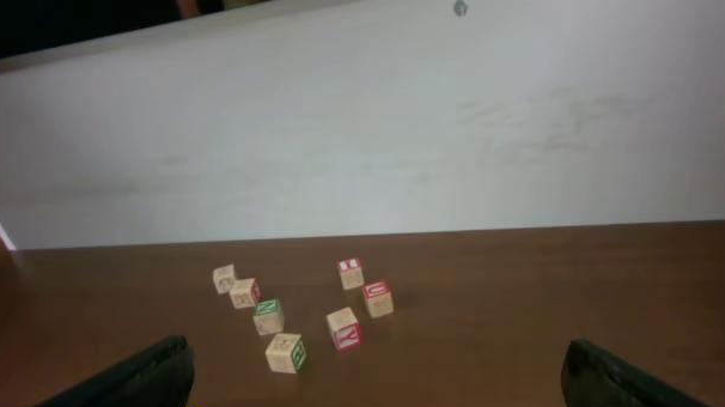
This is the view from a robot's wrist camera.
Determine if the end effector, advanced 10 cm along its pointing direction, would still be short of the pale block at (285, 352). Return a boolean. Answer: true
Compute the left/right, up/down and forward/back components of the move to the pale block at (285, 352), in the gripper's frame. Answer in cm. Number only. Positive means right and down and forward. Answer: [-9.7, 23.0, 23.7]
